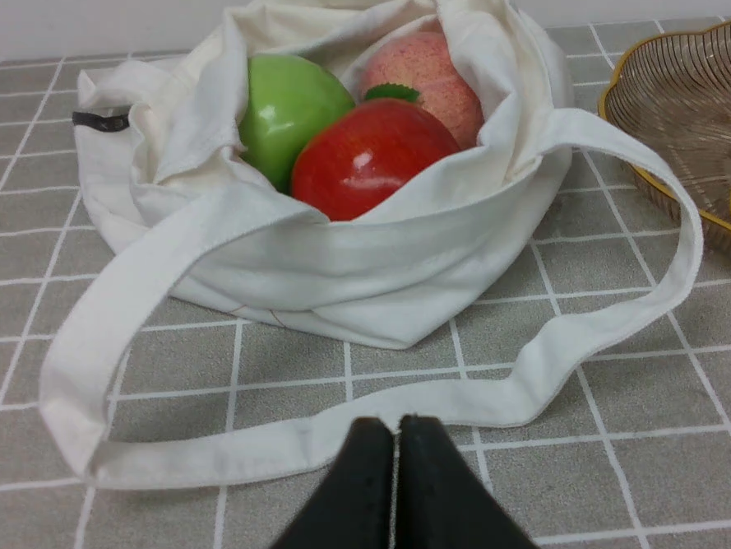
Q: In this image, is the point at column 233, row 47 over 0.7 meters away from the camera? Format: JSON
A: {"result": false}
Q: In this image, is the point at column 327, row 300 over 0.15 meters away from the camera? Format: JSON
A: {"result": true}
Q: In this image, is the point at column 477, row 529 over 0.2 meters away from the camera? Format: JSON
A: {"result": false}
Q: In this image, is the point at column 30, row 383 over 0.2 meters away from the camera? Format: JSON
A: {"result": true}
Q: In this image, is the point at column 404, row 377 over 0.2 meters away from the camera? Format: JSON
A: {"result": true}
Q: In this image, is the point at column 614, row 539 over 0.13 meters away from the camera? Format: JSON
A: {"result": true}
